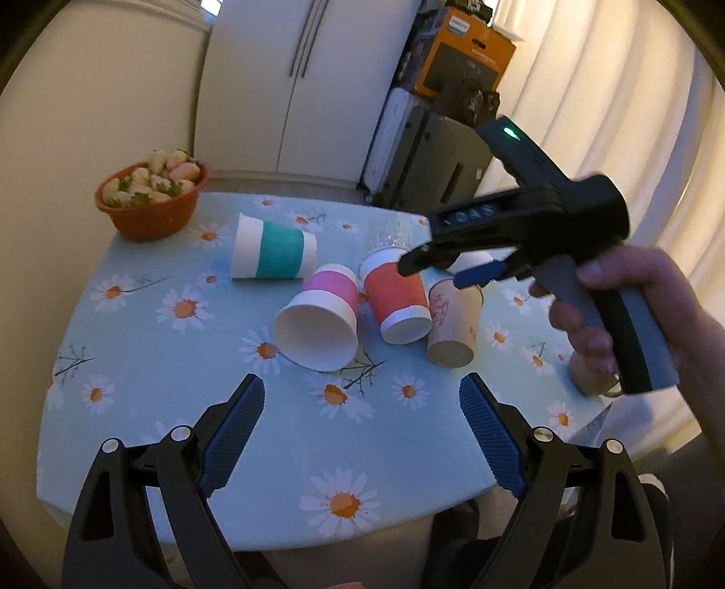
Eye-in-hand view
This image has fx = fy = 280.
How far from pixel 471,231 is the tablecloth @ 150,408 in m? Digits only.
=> 0.273
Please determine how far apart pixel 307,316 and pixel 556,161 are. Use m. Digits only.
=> 1.160
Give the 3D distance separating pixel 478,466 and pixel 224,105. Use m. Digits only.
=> 1.658
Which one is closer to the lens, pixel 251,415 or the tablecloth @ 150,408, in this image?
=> pixel 251,415
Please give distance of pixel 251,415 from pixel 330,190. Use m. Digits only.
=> 1.599
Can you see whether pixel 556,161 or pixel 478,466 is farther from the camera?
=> pixel 556,161
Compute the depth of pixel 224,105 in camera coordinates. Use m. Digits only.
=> 1.045
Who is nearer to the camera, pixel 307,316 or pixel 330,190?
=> pixel 307,316
